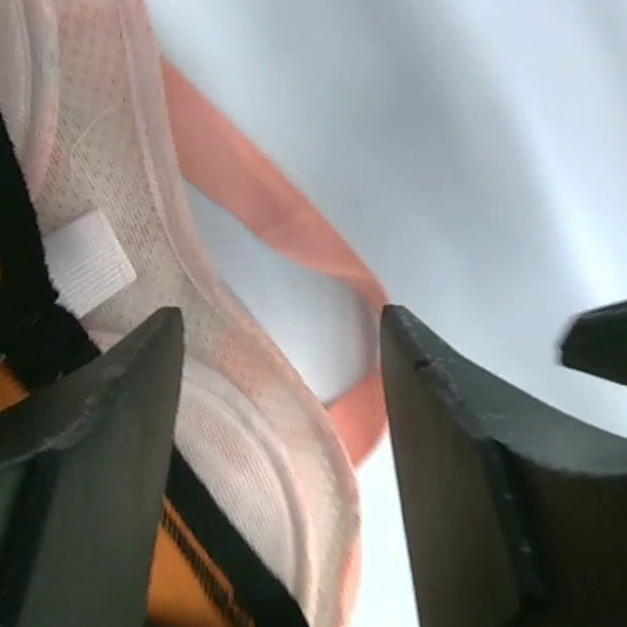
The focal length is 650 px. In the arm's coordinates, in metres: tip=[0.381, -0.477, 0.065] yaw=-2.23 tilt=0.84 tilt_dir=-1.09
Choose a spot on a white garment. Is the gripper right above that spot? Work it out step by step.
White garment: pixel (517, 54)
Going straight down, the gripper lands at: (231, 293)
Error right in the image ≈ 0.105 m
Error up in the image ≈ 0.071 m
Image right, in the arm's axes = (cos(yaw), sin(yaw)) = (cos(-2.23), sin(-2.23)) = (-0.612, -0.790)
Image up, in the arm's axes = (-sin(yaw), cos(yaw)) = (0.790, -0.612)
Move = error right × image right + error up × image up = 0.105 × (-0.612, -0.790) + 0.071 × (0.790, -0.612) = (-0.008, -0.126) m
New position = tip + move = (0.381, -0.477) + (-0.008, -0.126) = (0.373, -0.603) m
Length of the move = √((-0.008)² + (-0.126)²) = 0.126 m
Lined up (within 0.02 m)? 0.126 ≥ 0.02, so no
